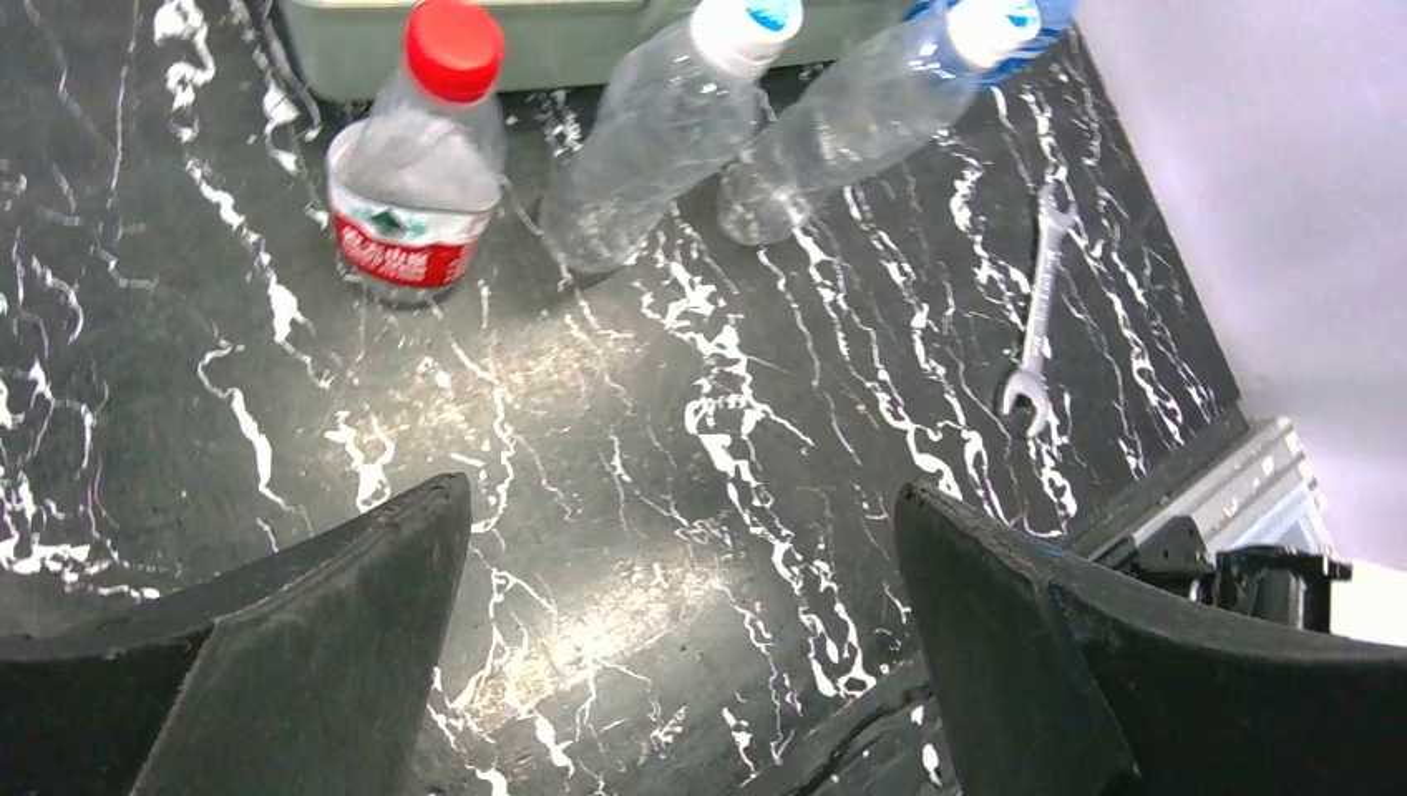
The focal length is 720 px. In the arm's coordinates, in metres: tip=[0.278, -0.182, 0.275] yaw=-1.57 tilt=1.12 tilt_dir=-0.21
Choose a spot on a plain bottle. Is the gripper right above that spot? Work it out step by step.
Plain bottle: at (901, 87)
Spot straight below the gripper: (486, 526)
Offset right in the image ≈ 0.151 m
Offset up in the image ≈ 0.201 m
Image right, in the arm's axes = (cos(yaw), sin(yaw)) = (cos(-1.57), sin(-1.57)) = (0.001, -1.000)
Image up, in the arm's axes = (-sin(yaw), cos(yaw)) = (1.000, 0.001)
Move = offset right × image right + offset up × image up = 0.151 × (0.001, -1.000) + 0.201 × (1.000, 0.001) = (0.201, -0.151) m
Goal = tip + move = (0.278, -0.182) + (0.201, -0.151) = (0.479, -0.333) m
Distance to move = √(0.201² + (-0.151)²) = 0.251 m
Lined up (within 0.02 m)? 0.251 ≥ 0.02, so no
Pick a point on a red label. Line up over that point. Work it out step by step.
Red label: at (417, 266)
Spot straight below the gripper: (486, 526)
Offset right in the image ≈ -0.048 m
Offset up in the image ≈ 0.121 m
Image right, in the arm's axes = (cos(yaw), sin(yaw)) = (cos(-1.57), sin(-1.57)) = (0.001, -1.000)
Image up, in the arm's axes = (-sin(yaw), cos(yaw)) = (1.000, 0.001)
Move = offset right × image right + offset up × image up = -0.048 × (0.001, -1.000) + 0.121 × (1.000, 0.001) = (0.121, 0.048) m
Goal = tip + move = (0.278, -0.182) + (0.121, 0.048) = (0.399, -0.134) m
Distance to move = √(0.121² + 0.048²) = 0.130 m
Lined up already (within 0.02 m)? 0.130 ≥ 0.02, so no
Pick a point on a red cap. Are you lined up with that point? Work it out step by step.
Red cap: at (442, 48)
Spot straight below the gripper: (486, 526)
Offset right in the image ≈ -0.051 m
Offset up in the image ≈ 0.150 m
Image right, in the arm's axes = (cos(yaw), sin(yaw)) = (cos(-1.57), sin(-1.57)) = (0.001, -1.000)
Image up, in the arm's axes = (-sin(yaw), cos(yaw)) = (1.000, 0.001)
Move = offset right × image right + offset up × image up = -0.051 × (0.001, -1.000) + 0.150 × (1.000, 0.001) = (0.150, 0.051) m
Goal = tip + move = (0.278, -0.182) + (0.150, 0.051) = (0.428, -0.131) m
Distance to move = √(0.150² + 0.051²) = 0.158 m
Lined up (within 0.02 m)? 0.158 ≥ 0.02, so no
